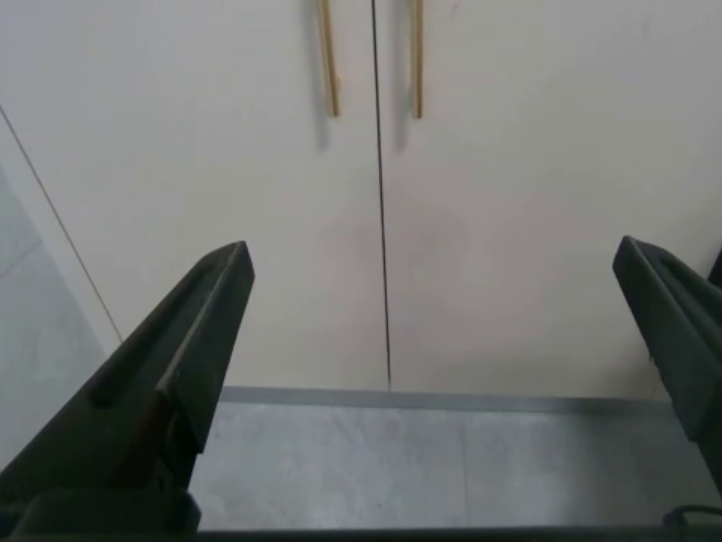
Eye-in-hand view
The point at [599, 426] is at a depth of 0.80 m.
With the point at [331, 223] set to zero depth, the point at [390, 471] sits at 0.19 m.
The point at [397, 208] sits 0.57 m from the camera.
The distance between the lens and the point at [233, 441] is 0.84 m.
The depth of the point at [310, 133] is 0.52 m.
The point at [683, 217] has a depth from the camera of 0.53 m.
